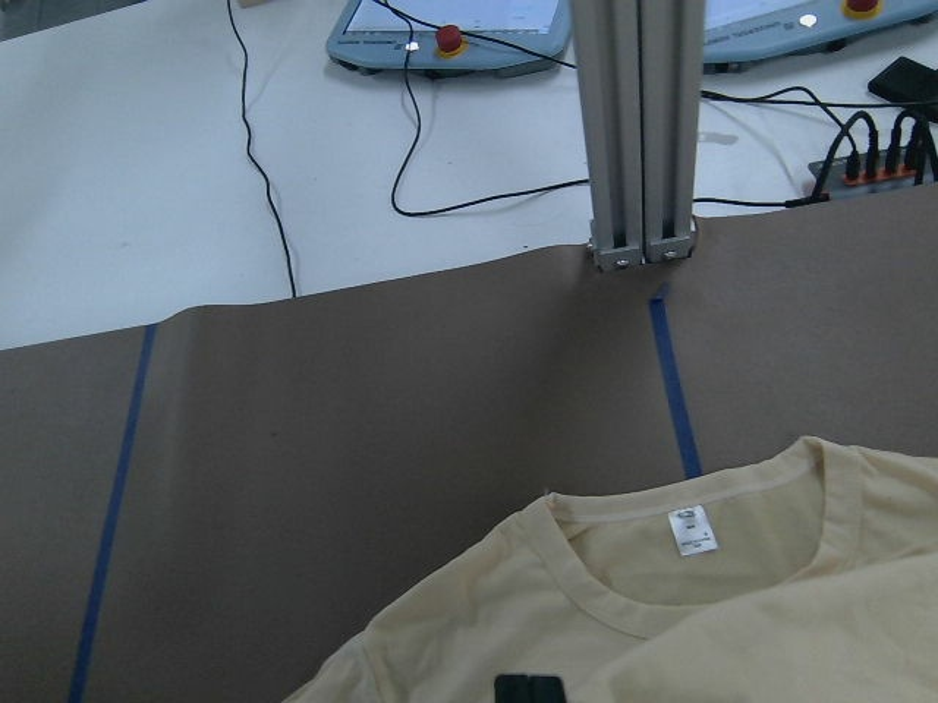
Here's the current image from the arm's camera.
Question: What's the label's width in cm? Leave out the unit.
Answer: 2.1

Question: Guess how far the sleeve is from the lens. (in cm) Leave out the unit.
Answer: 38.9

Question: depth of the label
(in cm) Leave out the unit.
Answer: 38.7

